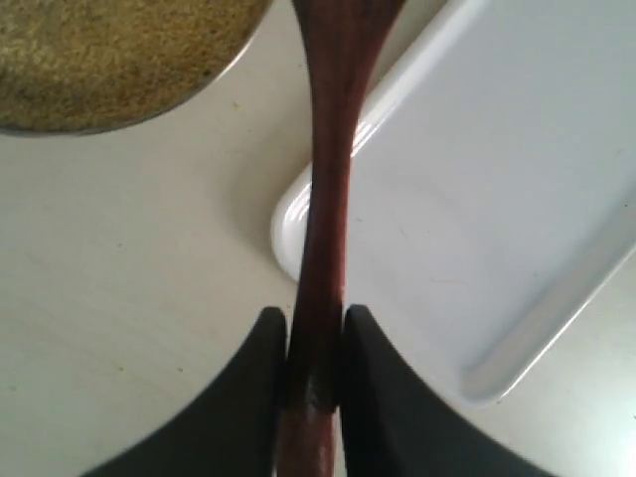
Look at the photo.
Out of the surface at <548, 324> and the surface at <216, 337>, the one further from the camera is the surface at <548, 324>.
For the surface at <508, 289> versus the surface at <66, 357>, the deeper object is the surface at <508, 289>.
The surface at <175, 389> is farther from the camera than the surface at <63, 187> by 3.9 cm.
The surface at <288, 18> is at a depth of 22.9 cm.
